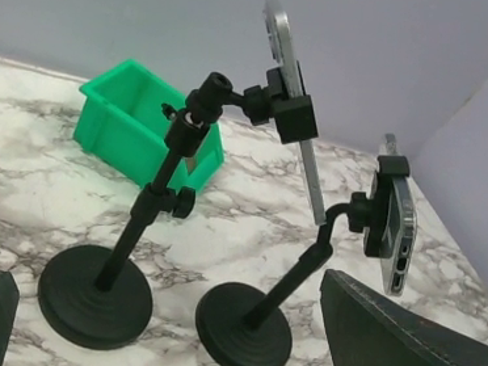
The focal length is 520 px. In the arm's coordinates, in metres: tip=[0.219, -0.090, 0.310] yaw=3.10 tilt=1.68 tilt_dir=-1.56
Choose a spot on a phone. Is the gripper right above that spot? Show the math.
Phone: at (273, 13)
Going straight down, the gripper lands: below the picture
Offset right in the picture: about 0.049 m
Offset up in the picture: about 0.197 m
Picture right, in the arm's axes = (cos(yaw), sin(yaw)) = (cos(3.10), sin(3.10)) = (-0.999, 0.042)
Picture up, in the arm's axes = (-sin(yaw), cos(yaw)) = (-0.042, -0.999)
Move = offset right * picture right + offset up * picture up = 0.049 * (-0.999, 0.042) + 0.197 * (-0.042, -0.999) = (-0.057, -0.195) m
Goal = tip + move = (0.219, -0.090) + (-0.057, -0.195) = (0.162, -0.285) m
Length of the move = sqrt((-0.057)^2 + (-0.195)^2) = 0.203 m
Lined up (within 0.02 m)? 0.203 >= 0.02, so no
